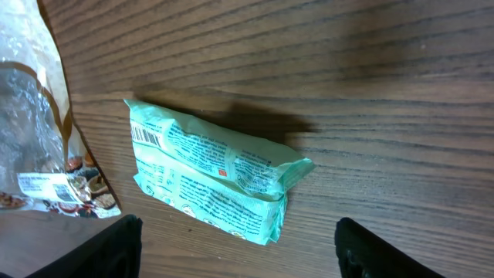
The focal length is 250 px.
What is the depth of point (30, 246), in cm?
43.1
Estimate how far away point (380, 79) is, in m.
0.116
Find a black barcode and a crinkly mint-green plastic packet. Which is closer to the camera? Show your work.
Black barcode: at (64, 195), depth ≈ 22.9 cm
Crinkly mint-green plastic packet: at (217, 171), depth ≈ 14.9 cm
Comparison: 14.9 < 22.9
Answer: crinkly mint-green plastic packet
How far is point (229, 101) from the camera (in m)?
0.151
